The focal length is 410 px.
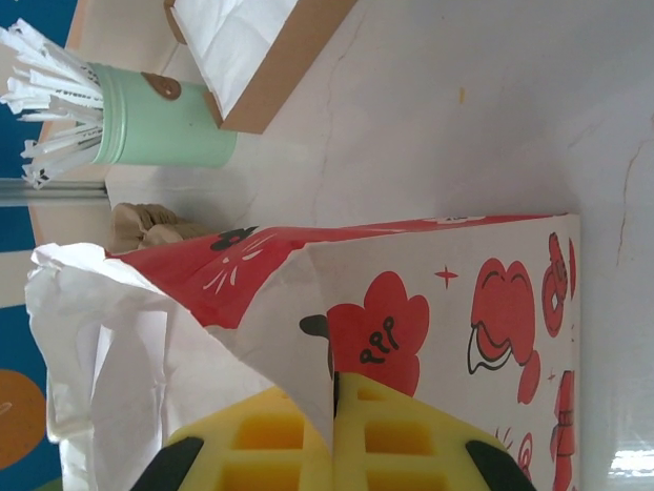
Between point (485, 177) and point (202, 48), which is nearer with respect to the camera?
point (485, 177)

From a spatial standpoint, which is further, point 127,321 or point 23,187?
point 23,187

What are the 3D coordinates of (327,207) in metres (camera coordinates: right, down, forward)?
(0.001, -0.038, 0.420)

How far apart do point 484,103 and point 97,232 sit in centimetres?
88.4

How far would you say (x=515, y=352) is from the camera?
18.5 cm

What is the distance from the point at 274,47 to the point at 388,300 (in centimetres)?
33.3

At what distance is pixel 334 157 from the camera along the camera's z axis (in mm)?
407

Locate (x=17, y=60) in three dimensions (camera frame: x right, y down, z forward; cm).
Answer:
(-32.9, -19.7, 43.5)

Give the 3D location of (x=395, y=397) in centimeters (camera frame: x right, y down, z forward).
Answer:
(1.3, 2.9, 7.7)

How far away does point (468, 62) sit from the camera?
11.96 inches

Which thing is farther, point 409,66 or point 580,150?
point 409,66

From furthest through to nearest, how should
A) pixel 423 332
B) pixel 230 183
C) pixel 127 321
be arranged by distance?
1. pixel 230 183
2. pixel 127 321
3. pixel 423 332

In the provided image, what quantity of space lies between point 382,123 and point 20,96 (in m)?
0.395

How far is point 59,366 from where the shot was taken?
0.149 meters

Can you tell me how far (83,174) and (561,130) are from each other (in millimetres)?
913

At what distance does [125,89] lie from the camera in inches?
16.76

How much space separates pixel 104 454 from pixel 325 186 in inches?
12.12

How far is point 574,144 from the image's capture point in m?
0.260

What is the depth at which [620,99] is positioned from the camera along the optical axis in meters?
0.241

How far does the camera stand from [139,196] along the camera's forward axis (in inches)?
29.88

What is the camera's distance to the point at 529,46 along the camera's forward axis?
0.897ft

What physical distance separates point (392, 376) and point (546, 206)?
0.696 feet

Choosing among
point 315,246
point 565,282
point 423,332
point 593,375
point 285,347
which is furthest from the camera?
point 593,375
